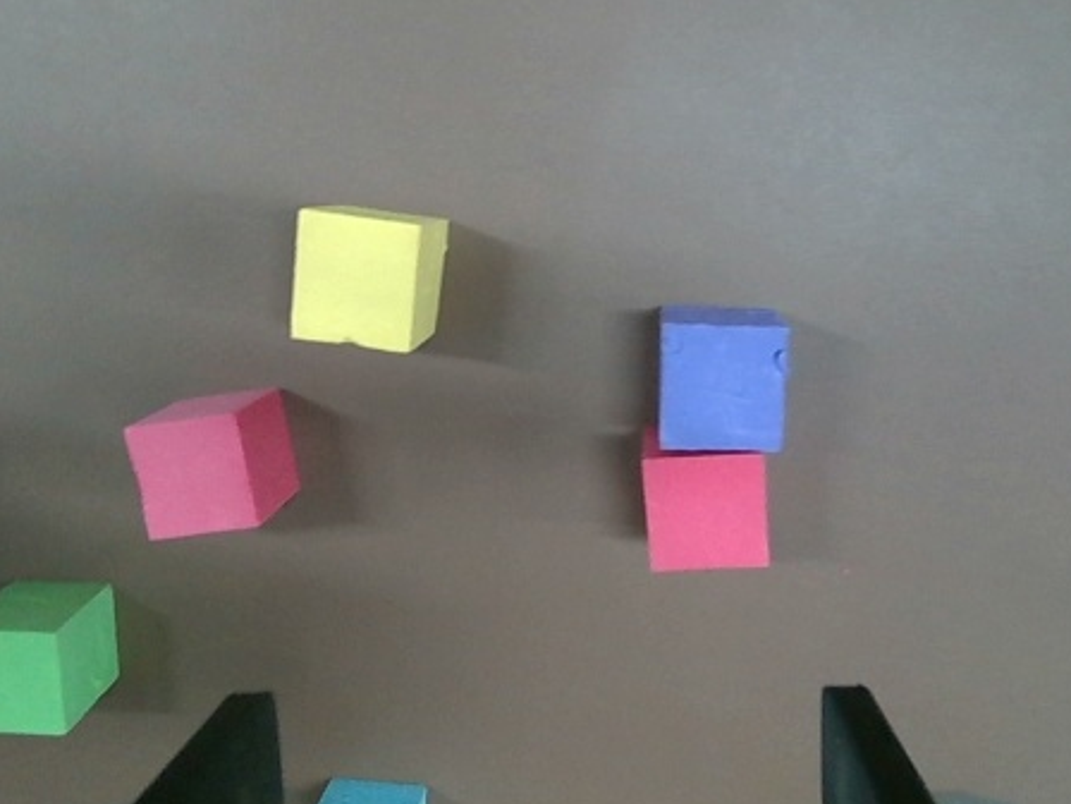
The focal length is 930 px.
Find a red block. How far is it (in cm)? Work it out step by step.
Pixel: (706, 496)
Opposite edges: (647, 499), (767, 495)
Apparent size = √((767 - 647)² + (499 - 495)²) = 120 px
True size ≈ 5.8 cm
Distance from the camera = focal length · true size / apparent size = 930 · 5.8 / 120 = 45.0 cm
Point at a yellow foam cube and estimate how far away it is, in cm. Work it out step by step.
Pixel: (364, 264)
Opposite edges: (358, 342), (374, 212)
Apparent size = √((374 - 358)² + (342 - 212)²) = 131 px
True size ≈ 6.2 cm
Distance from the camera = focal length · true size / apparent size = 930 · 6.2 / 131 = 44.0 cm
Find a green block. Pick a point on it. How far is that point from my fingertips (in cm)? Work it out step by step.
Where the fingertips would meet: pixel (551, 699), depth ≈ 16.4 cm
Green block: pixel (37, 652), depth ≈ 47.7 cm
Forward = object depth - fingertip depth = 47.7 - 16.4 = 31.3 cm
Right of the fingertips ≈ -28.9 cm
Down from the fingertips ≈ 9.1 cm
Total distance = √(forward² + right² + down²) = √(31.3² + (-28.9)² + 9.1²) = 43.6 cm
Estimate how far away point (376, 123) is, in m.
0.481
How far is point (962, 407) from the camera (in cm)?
49.3
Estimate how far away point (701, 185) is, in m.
0.479
